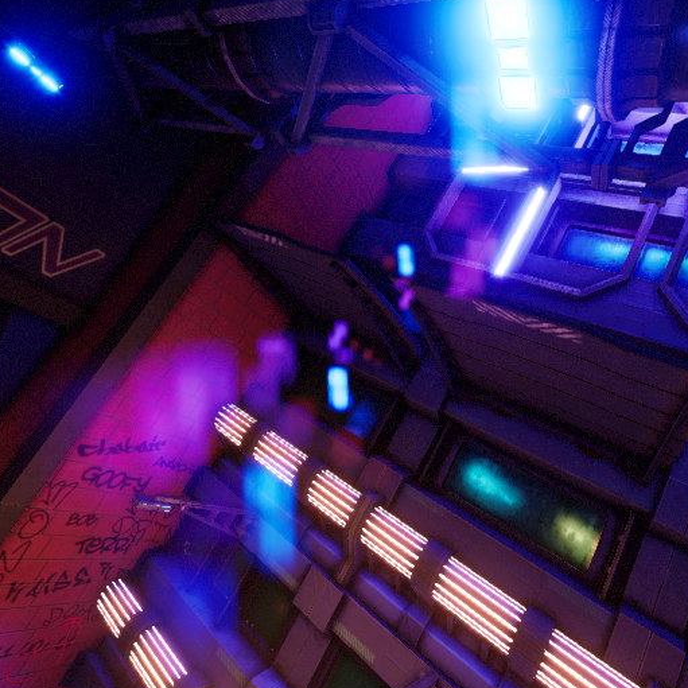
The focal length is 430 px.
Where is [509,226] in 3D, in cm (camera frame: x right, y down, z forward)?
(403, -285, 998)

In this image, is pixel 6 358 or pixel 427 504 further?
pixel 6 358

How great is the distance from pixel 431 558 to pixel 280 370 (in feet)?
21.7

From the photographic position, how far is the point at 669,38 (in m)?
2.89

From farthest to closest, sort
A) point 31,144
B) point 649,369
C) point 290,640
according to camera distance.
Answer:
point 290,640
point 31,144
point 649,369

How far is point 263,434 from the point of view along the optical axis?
35.0 feet

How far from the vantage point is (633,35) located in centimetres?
299

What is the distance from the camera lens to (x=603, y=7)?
2.98 m

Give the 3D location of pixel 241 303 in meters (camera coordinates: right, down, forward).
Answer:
(-2.48, -1.03, 10.82)

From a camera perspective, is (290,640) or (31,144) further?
(290,640)

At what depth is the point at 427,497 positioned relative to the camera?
347 inches

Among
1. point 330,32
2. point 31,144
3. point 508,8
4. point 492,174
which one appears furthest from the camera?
point 492,174

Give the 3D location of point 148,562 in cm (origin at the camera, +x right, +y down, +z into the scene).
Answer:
(-471, 528, 1135)

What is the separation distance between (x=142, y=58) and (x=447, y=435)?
909 cm

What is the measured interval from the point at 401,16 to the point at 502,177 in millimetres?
7487

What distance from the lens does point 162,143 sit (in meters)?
10.2

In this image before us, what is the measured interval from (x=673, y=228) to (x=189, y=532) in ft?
45.5

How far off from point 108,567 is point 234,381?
496 cm

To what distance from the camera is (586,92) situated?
3.58 metres

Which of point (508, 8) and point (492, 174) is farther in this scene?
point (492, 174)

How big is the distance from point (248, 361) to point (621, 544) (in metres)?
8.97

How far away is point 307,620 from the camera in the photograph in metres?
9.41

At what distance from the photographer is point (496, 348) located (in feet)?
21.8
